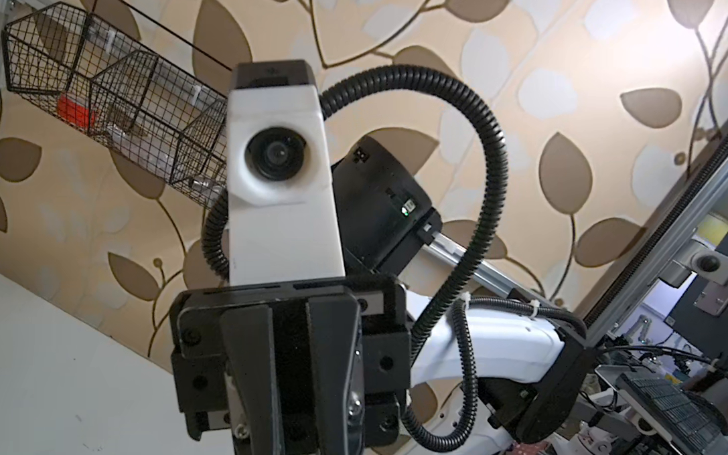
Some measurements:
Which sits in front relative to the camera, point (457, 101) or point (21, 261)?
point (457, 101)
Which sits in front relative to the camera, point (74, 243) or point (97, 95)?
point (97, 95)
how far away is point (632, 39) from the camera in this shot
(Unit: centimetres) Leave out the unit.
68
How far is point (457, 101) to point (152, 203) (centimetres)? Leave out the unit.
68
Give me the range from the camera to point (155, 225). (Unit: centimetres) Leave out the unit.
74
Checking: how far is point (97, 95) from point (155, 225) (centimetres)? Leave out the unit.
22
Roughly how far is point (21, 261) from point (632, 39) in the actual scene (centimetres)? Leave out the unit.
104
